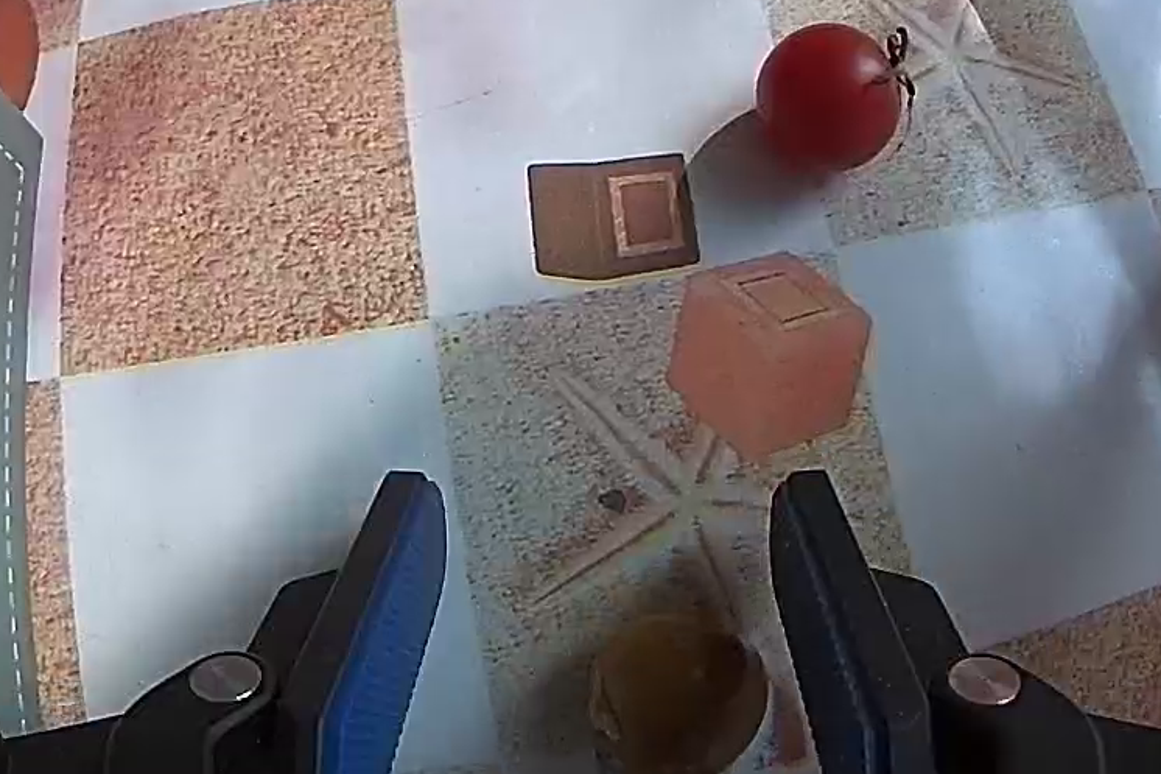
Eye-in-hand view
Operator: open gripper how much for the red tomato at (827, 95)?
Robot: 2 cm
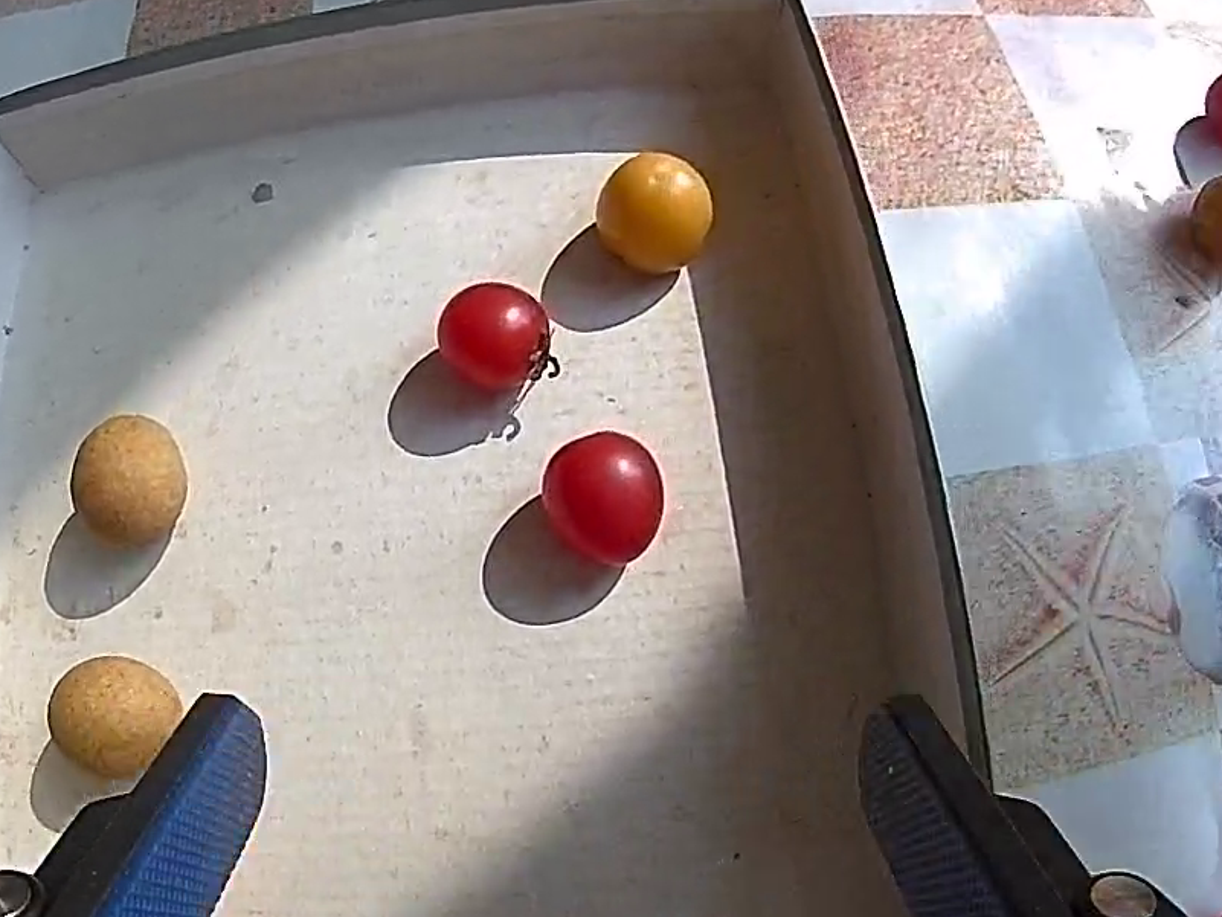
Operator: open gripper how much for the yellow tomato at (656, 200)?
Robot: 2 cm
